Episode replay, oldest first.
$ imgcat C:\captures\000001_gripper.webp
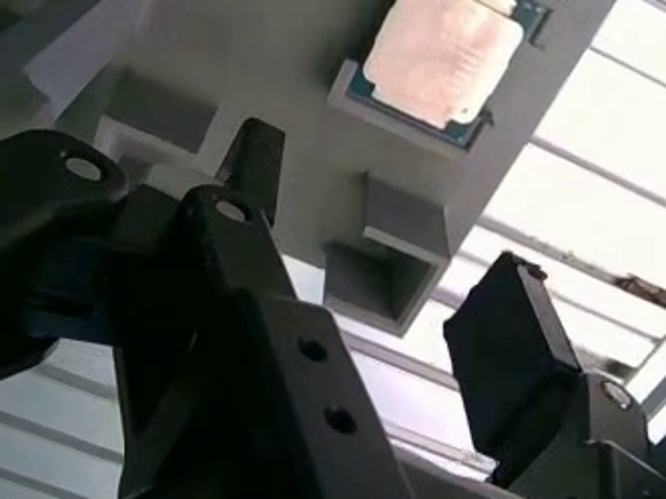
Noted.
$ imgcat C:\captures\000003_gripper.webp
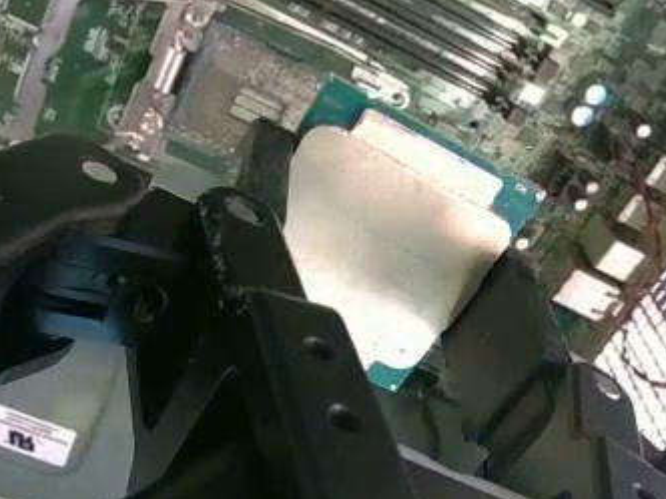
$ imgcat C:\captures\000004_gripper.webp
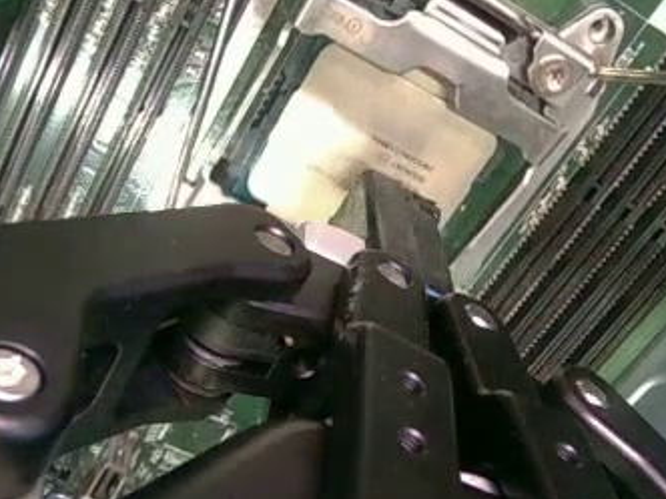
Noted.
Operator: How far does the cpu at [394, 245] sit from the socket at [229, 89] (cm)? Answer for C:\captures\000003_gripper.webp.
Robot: Roughly 18.1 cm in a straight line.
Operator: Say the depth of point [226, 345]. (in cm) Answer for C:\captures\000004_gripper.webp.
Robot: Around 10.8 cm.
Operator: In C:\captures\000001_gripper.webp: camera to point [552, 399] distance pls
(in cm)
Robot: The camera is 12.4 cm from point [552, 399].
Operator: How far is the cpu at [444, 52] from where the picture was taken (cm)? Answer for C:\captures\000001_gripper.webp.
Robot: That's 26.2 cm.
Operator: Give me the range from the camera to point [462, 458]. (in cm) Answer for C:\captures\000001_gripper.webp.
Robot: Maybe 38.6 cm.
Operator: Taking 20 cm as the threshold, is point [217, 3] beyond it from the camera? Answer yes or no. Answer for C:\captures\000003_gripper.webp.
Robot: Yes.
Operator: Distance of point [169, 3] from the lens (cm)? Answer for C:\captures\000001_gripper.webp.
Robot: It's roughly 27.1 cm from the lens.
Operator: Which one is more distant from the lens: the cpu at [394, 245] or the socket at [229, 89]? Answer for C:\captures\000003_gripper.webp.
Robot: The socket is more distant.
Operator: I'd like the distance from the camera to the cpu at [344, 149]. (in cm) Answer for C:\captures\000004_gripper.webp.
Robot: Around 17.1 cm.
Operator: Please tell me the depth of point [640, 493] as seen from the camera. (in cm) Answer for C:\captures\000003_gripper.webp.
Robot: Approximately 9.5 cm.
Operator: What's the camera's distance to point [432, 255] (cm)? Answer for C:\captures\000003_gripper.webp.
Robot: It's about 14.7 cm away.
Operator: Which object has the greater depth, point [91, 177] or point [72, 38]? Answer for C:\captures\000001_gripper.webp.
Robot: I think point [72, 38].
